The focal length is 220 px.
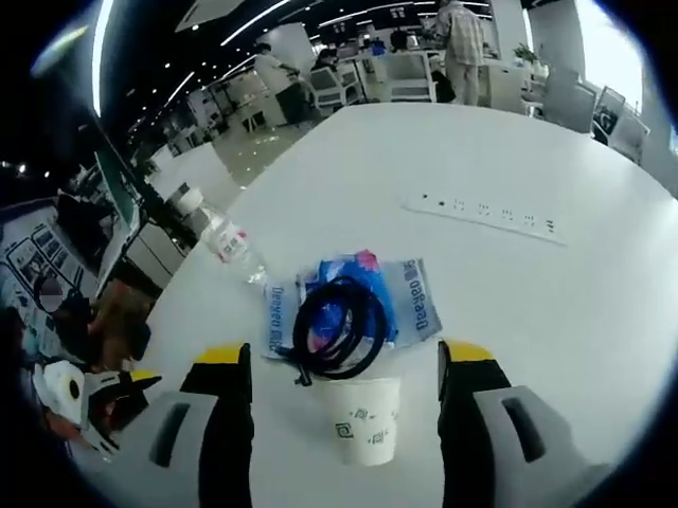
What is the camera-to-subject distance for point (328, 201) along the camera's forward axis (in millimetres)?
425

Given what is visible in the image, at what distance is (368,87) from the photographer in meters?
2.867

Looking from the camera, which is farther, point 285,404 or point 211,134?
point 211,134

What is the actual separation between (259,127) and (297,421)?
209.36 inches

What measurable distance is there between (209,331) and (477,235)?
44.9 cm

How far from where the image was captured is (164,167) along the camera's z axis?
75.66 inches

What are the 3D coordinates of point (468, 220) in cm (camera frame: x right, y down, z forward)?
(19.4, -4.6, 30.3)

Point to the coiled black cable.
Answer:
[339, 328]

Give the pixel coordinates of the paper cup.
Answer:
(366, 418)

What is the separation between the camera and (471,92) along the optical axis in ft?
5.151

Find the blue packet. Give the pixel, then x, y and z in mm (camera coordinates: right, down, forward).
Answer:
[408,302], at (74, 58, 241)

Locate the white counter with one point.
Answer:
(551, 307)

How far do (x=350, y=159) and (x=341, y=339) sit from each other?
1.425 ft

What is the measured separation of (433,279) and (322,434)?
22.9cm

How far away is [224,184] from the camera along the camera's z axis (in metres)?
1.735

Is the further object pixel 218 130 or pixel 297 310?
pixel 218 130

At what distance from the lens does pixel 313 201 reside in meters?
0.440

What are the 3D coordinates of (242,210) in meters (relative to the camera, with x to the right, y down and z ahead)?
(-0.251, -0.101, 0.514)

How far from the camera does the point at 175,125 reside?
3.767m

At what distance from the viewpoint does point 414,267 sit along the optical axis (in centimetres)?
25.9

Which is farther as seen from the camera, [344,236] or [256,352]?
[344,236]
